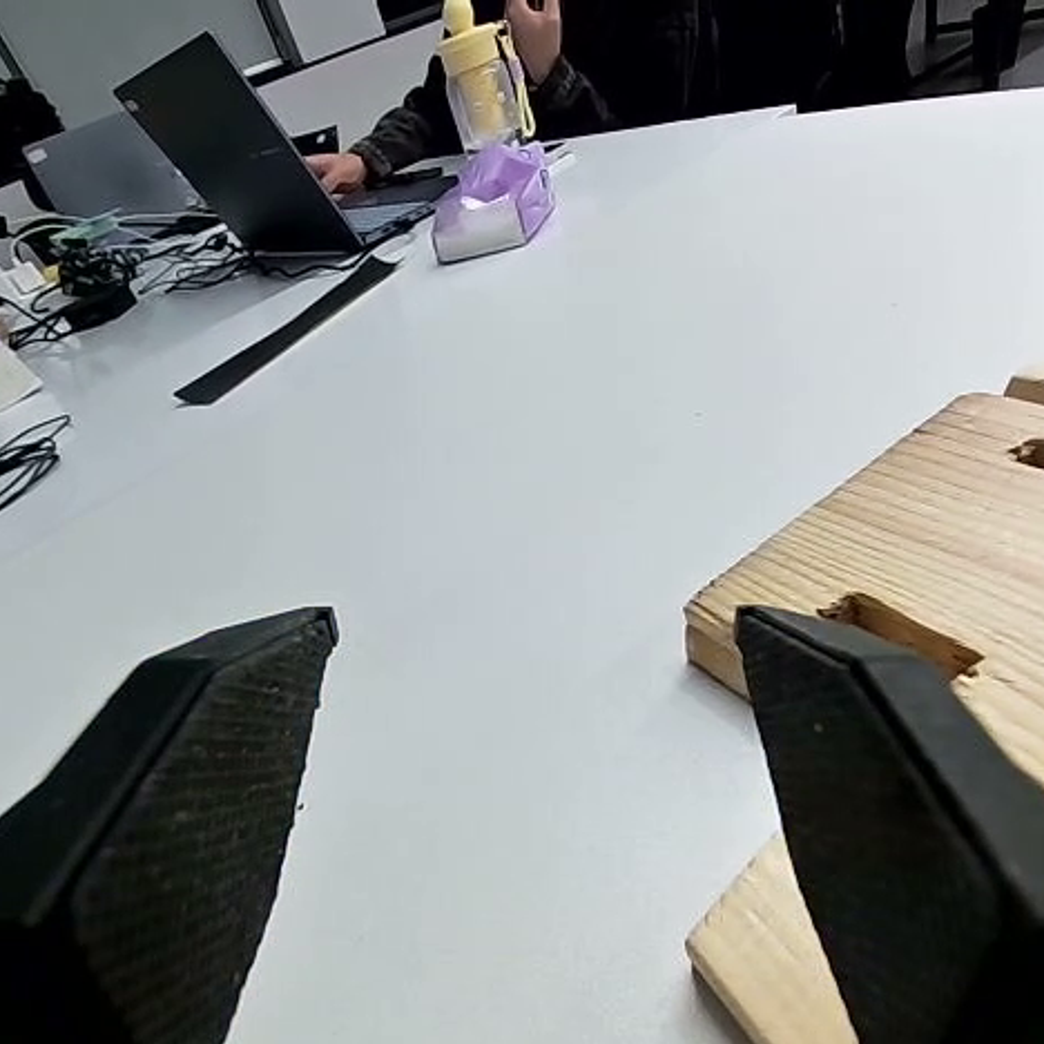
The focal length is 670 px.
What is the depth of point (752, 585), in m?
0.199
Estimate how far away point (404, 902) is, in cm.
18.4
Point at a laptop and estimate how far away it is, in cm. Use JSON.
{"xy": [192, 99], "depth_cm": 73.1}
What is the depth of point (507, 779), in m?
0.205
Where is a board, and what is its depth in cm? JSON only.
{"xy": [1020, 540], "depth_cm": 18.6}
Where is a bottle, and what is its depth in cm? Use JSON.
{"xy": [489, 105], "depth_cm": 74.8}
